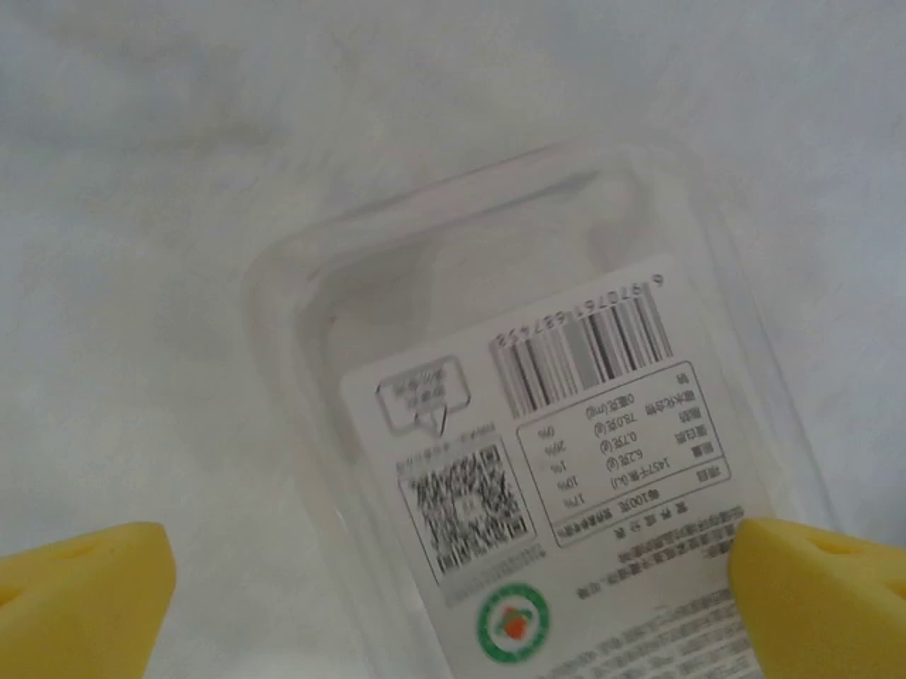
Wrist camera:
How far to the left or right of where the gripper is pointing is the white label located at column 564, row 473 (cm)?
right: 1.8
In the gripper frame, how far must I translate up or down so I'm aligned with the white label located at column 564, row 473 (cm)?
up: 1.4
